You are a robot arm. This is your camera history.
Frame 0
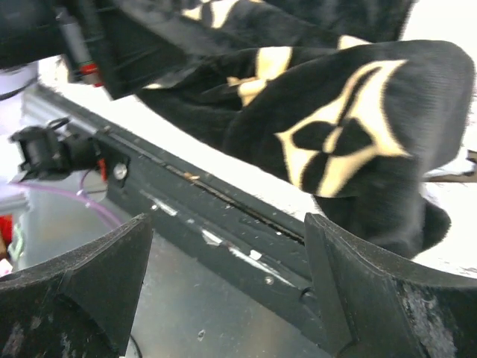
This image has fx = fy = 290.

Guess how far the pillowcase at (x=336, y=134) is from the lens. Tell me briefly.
The pillowcase at (x=336, y=134) is at a depth of 23.0 centimetres.
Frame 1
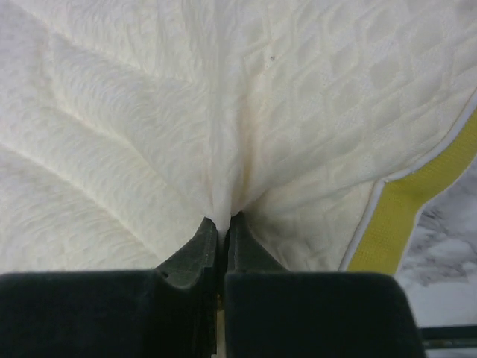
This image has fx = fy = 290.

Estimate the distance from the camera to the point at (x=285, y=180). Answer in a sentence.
The estimated depth of the point at (x=285, y=180) from the camera is 16.8 centimetres.
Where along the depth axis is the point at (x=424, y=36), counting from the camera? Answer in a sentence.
Seen from the camera, the point at (x=424, y=36) lies at a depth of 16.4 centimetres.
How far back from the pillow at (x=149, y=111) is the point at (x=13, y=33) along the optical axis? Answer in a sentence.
Along the optical axis, the point at (x=13, y=33) is offset behind the pillow at (x=149, y=111) by 5.8 centimetres.
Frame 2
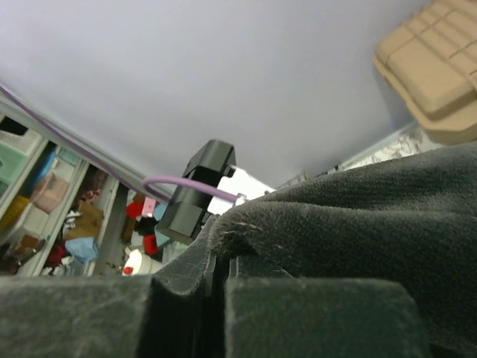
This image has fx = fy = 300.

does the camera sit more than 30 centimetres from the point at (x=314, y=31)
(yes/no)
yes
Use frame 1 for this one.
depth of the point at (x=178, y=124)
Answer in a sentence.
The point at (x=178, y=124) has a depth from the camera of 21.7 centimetres.
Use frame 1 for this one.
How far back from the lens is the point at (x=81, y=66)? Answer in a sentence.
The point at (x=81, y=66) lies at roughly 26.3 centimetres from the camera.
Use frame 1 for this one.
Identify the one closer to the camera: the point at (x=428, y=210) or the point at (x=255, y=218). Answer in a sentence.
Between the point at (x=428, y=210) and the point at (x=255, y=218), the lens is nearest to the point at (x=255, y=218).
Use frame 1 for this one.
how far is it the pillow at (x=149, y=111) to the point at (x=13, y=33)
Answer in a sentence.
The 3D distance between the pillow at (x=149, y=111) and the point at (x=13, y=33) comes to 19.0 centimetres.
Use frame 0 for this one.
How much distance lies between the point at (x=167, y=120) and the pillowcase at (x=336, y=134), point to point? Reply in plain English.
Straight-line distance, the point at (x=167, y=120) to the pillowcase at (x=336, y=134): 32.1 centimetres.
